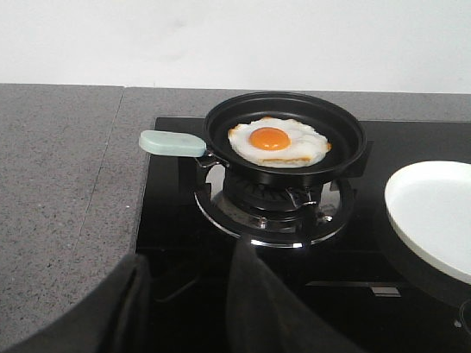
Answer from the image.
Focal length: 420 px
Q1. Could the gripper sweep through the whole left half of the photo and hit the pale green handle?
A1. Yes

Q2. Hit the pale green handle from its left side, as seen in the image: would it move toward the picture's middle?
A2. Yes

Q3. Which side of the pan seen at (329, 120) do I nudge, right or left, so it ends up farther from the middle of the image?
A3. Left

